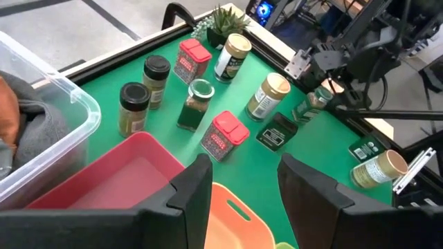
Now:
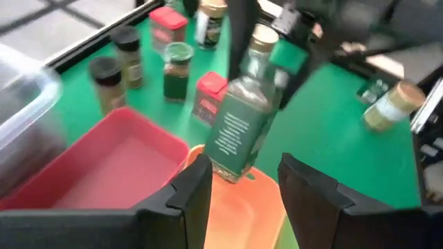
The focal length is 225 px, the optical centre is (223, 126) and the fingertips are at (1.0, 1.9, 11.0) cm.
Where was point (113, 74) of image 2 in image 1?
[142, 102]
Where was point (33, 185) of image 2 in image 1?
[50, 195]
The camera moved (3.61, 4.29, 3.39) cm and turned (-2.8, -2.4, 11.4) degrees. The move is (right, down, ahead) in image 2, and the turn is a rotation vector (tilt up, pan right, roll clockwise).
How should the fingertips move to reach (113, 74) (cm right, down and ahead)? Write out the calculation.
Same point in image 1: (142, 102)
Lens distortion: small
Without the rotation = (142, 102) rotated by (2.8, 2.4, -11.4) degrees = (148, 107)
Shift in x = 148 - 113 = 35 px
Pixels from centre = 148 - 223 = -75 px
Depth = (focal length × move right - pixels from centre × move ahead) / shift = (225 × 3.61 - (-75) × 3.39) / 35 = (812.25 - (-254.25)) / 35 = 1066.5 / 35 = 30.5 cm
Right of the camera ≈ -15.1 cm
Down from the camera ≈ -7.2 cm
From the fingertips = (right, down, depth) - fingertips = (-15.1, -7.2, 30.5) - (1.0, 1.9, 11.0) = (-16.1, -9.1, 19.5) cm
Is that point where the fingertips would close? no
